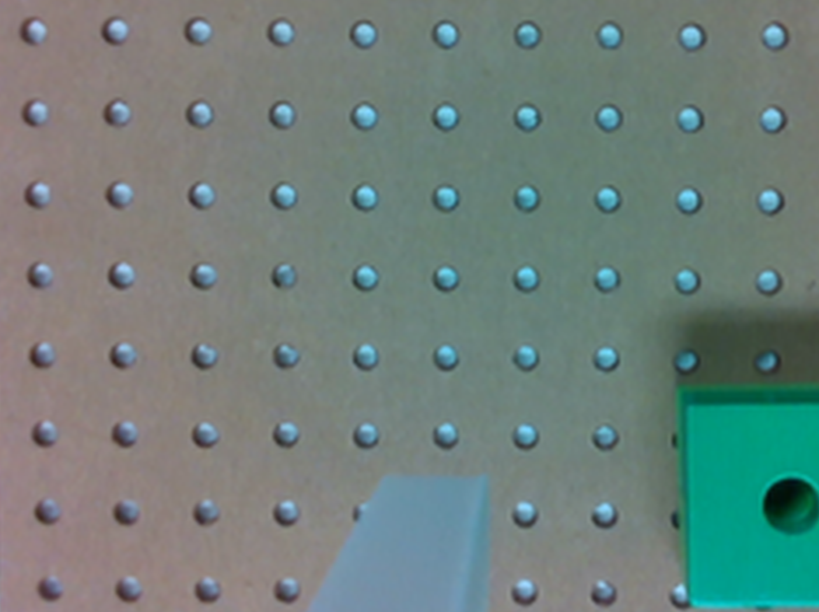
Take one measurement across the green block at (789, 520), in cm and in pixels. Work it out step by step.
Real span ≈ 1.0 cm
Edges: (789, 386), (789, 606)
Apparent span = 606 - 386 = 220 px
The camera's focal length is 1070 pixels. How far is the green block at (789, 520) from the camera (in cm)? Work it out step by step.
Distance = focal length · real span / apparent span = 1070 · 1.0 / 220 = 4.9 cm
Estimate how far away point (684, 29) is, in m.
0.33
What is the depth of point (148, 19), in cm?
33.3
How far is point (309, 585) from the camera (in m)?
0.35
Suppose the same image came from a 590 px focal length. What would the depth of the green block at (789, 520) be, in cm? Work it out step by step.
Distance = focal length · real span / apparent span = 590 · 1.0 / 220 = 2.7 cm
